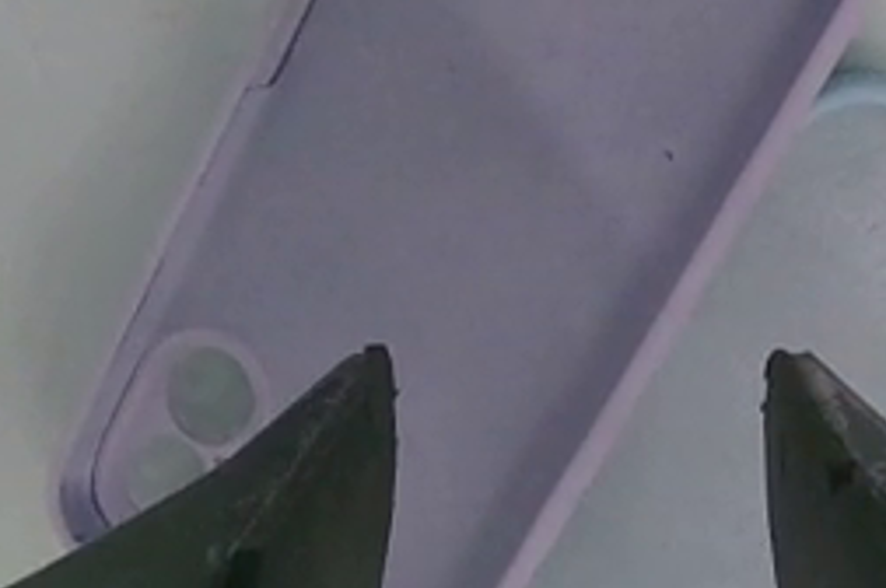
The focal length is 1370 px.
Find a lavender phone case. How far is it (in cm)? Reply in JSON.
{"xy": [572, 12], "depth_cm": 20.6}
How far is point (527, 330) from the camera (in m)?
0.22
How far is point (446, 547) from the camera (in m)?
0.23
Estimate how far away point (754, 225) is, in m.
0.21
